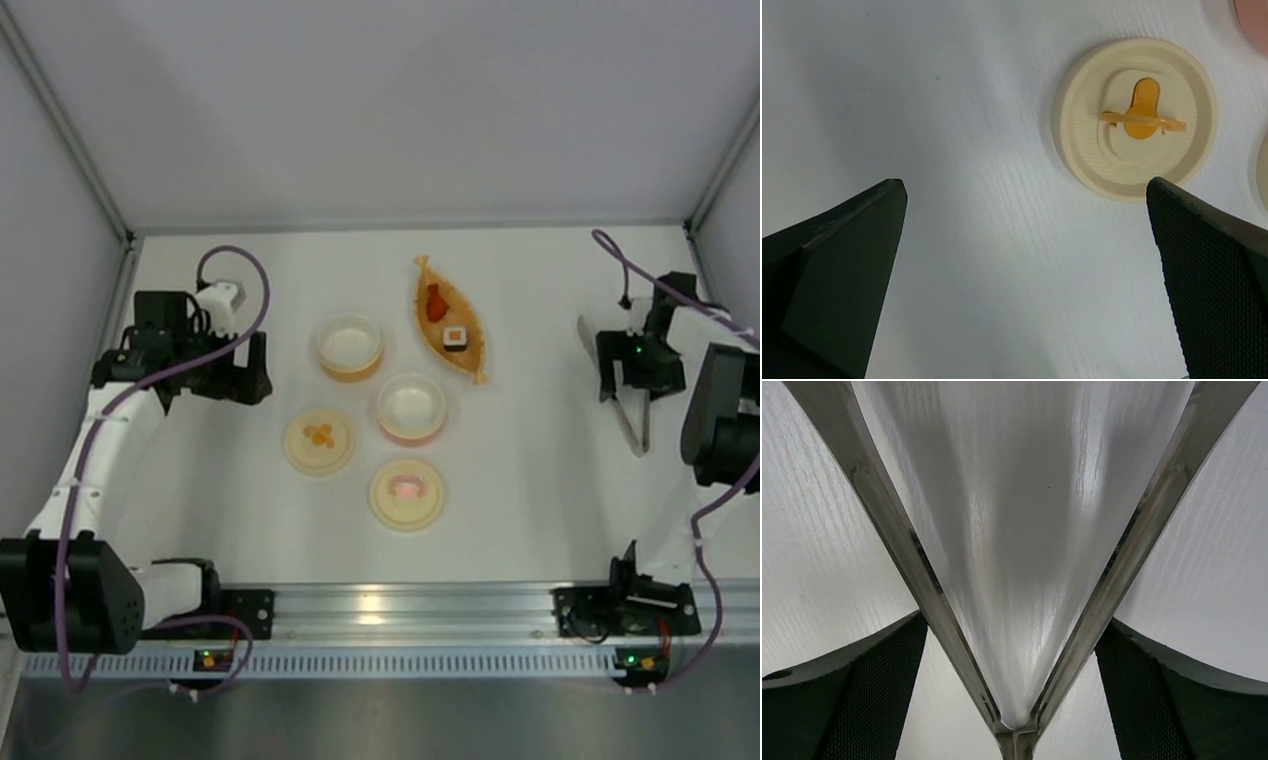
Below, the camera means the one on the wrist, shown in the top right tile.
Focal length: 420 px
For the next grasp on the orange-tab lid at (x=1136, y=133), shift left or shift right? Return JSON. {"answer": "right"}
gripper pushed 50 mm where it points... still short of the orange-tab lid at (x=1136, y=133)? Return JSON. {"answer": true}
